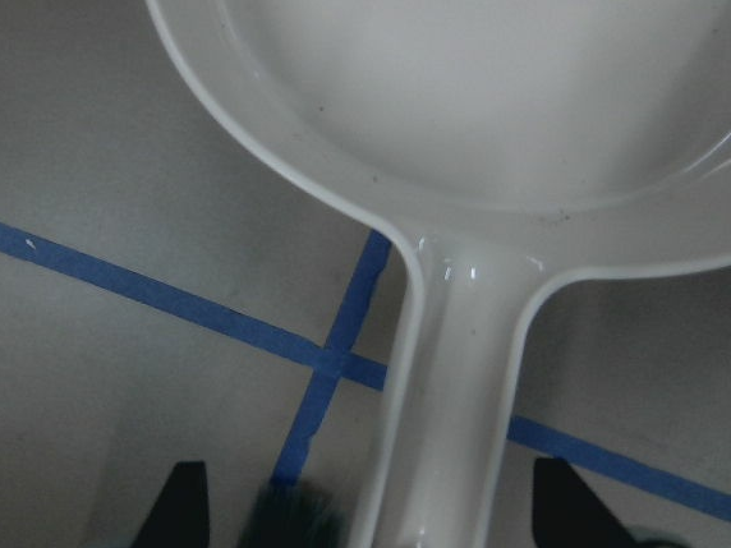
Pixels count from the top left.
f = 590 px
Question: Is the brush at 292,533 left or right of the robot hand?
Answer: left

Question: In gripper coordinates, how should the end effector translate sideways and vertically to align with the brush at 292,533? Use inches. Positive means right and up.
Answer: [-1.0, -1.9]

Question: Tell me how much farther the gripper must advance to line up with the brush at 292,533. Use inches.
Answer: 2.3

